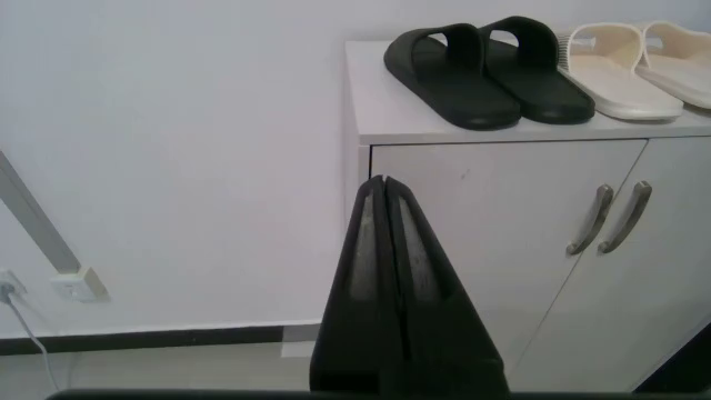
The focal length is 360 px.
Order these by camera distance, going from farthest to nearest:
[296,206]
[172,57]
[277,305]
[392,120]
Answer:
[277,305] → [296,206] → [172,57] → [392,120]

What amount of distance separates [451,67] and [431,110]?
75 millimetres

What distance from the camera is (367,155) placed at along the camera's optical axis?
0.27 metres

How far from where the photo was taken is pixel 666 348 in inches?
20.32

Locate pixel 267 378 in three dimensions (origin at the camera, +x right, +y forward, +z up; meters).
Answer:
(-0.196, 0.808, -0.391)

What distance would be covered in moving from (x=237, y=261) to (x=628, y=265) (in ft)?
2.00

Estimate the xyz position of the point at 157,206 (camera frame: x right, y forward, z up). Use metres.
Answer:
(-0.331, 0.604, -0.002)

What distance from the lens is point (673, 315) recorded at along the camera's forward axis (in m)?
0.46

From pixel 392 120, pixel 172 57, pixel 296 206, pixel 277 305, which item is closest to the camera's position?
pixel 392 120

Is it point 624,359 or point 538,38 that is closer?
point 538,38

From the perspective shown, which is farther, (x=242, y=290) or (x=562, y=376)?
(x=242, y=290)

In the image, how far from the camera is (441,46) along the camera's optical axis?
39.1 cm

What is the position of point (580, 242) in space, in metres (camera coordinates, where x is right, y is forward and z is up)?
(0.225, 0.355, -0.037)

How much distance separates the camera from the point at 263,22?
46.1 cm

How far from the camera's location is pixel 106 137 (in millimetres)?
530

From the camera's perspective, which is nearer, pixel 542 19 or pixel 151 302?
pixel 542 19

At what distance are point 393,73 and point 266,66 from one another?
0.22 metres

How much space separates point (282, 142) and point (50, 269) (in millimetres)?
517

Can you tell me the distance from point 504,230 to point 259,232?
445 millimetres

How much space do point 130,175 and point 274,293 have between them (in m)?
0.36

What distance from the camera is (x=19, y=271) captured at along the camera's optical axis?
665 millimetres

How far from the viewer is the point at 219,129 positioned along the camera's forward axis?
0.54m

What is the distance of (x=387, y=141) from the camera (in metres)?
0.27
